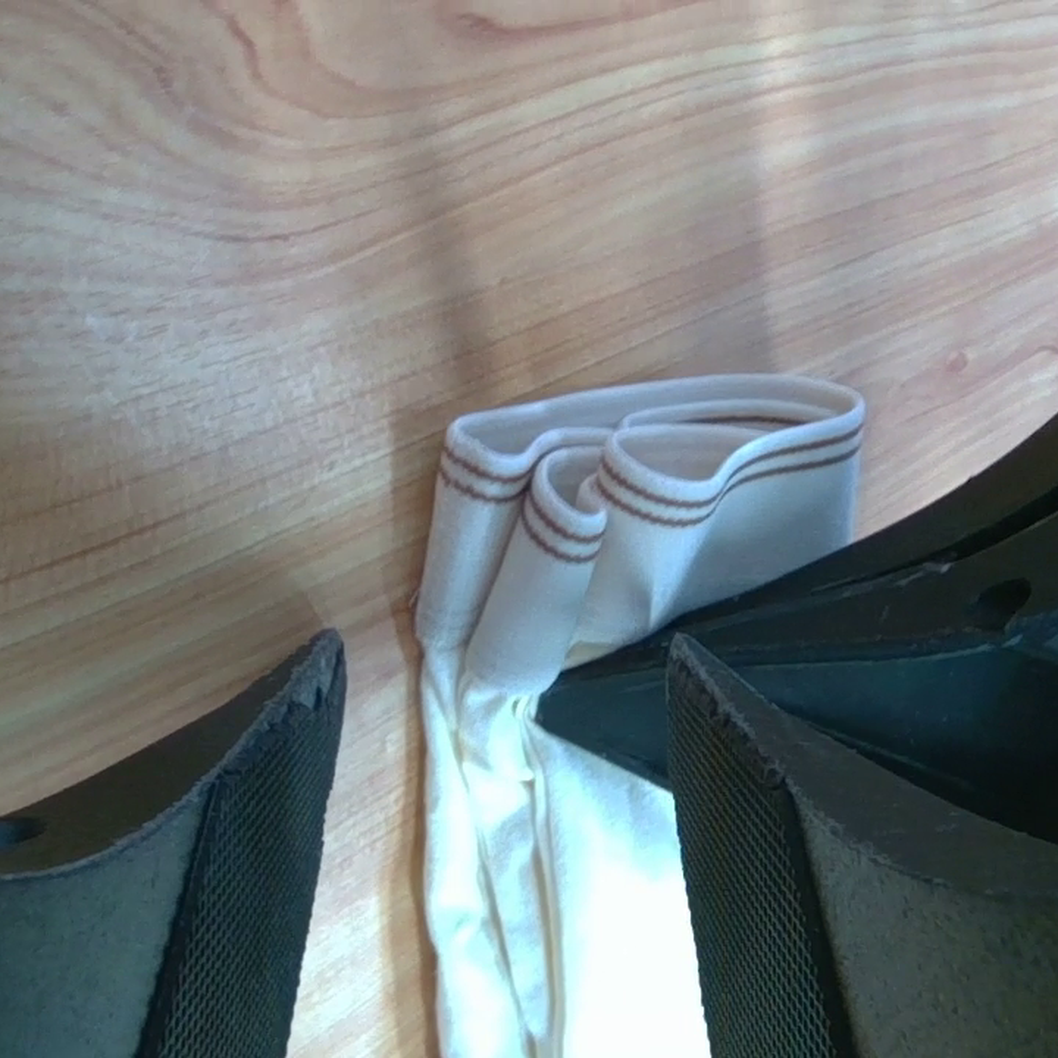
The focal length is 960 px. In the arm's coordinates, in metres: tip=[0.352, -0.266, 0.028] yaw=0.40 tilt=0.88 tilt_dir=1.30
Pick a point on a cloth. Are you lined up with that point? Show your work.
Cloth: pixel (591, 531)
Spot straight below the gripper: (465, 641)
Offset right in the image: about 0.010 m
Offset up in the image: about 0.021 m
Image right, in the arm's axes = (cos(yaw), sin(yaw)) = (cos(0.40), sin(0.40)) = (0.921, 0.389)
Image up, in the arm's axes = (-sin(yaw), cos(yaw)) = (-0.389, 0.921)
Move = offset right * image right + offset up * image up = 0.010 * (0.921, 0.389) + 0.021 * (-0.389, 0.921) = (0.001, 0.023) m
Goal = tip + move = (0.352, -0.266) + (0.001, 0.023) = (0.353, -0.243) m
Length of the move = sqrt(0.001^2 + 0.023^2) = 0.023 m
Lined up (within 0.02 m)? 0.023 >= 0.02, so no
